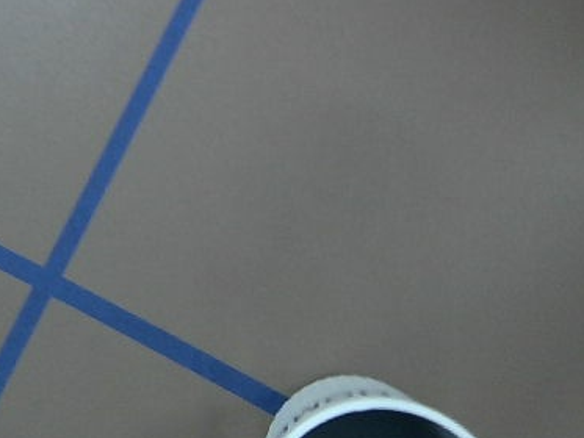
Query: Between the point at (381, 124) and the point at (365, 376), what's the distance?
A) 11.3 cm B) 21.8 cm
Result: A)
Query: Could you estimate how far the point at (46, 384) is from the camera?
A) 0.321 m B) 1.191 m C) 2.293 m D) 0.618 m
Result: A)
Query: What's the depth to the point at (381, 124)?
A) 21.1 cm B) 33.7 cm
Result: B)
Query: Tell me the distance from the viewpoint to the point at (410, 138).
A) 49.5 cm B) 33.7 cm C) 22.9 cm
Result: B)
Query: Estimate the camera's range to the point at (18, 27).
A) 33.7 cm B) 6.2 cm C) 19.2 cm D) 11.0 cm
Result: A)
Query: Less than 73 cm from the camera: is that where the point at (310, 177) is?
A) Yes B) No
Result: A)
